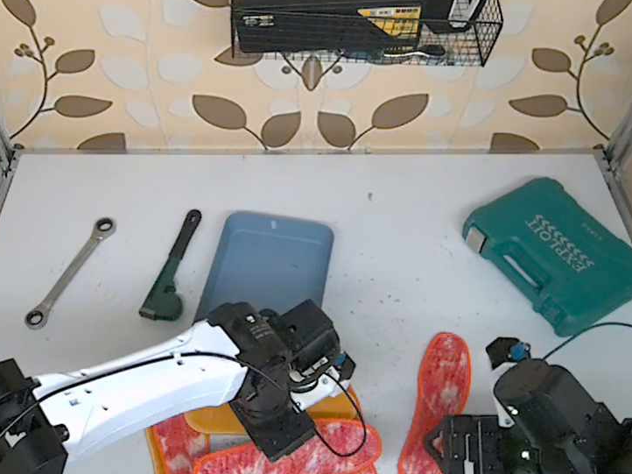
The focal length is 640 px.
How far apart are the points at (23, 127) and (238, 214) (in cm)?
47.2
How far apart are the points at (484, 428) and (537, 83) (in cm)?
70.2
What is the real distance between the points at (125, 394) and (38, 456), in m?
0.082
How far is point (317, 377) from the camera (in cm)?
68.0
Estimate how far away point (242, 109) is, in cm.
118.7
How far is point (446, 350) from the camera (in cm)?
96.7
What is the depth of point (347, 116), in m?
1.205
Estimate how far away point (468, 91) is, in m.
1.159
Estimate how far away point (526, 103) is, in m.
1.175
